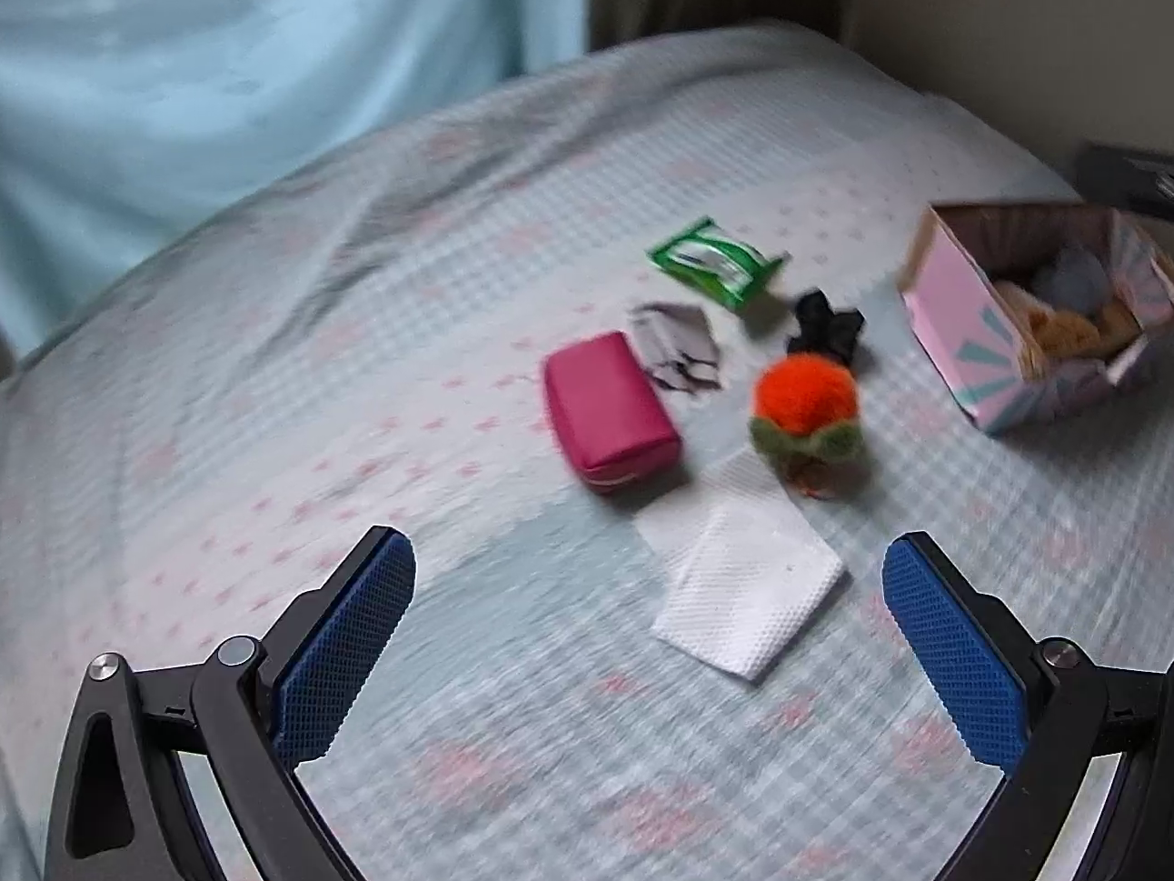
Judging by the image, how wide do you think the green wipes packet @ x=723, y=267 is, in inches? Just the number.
2.0
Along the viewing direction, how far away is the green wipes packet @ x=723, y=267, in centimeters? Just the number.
45.0
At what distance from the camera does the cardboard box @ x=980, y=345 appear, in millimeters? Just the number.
386
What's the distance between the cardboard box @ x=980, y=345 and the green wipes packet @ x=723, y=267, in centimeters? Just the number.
21.9
